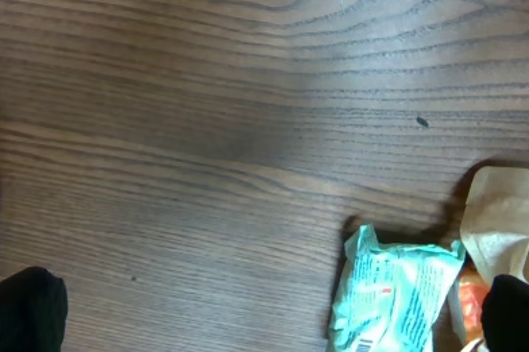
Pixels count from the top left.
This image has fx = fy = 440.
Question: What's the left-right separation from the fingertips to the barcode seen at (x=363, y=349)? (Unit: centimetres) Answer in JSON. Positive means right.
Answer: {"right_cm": 6.2}

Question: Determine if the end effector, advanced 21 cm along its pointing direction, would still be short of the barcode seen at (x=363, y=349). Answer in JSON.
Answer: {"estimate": false}

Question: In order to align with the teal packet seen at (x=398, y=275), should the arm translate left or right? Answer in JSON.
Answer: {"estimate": "right"}

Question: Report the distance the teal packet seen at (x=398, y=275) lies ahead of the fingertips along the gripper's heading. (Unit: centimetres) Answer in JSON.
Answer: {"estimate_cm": 13.1}

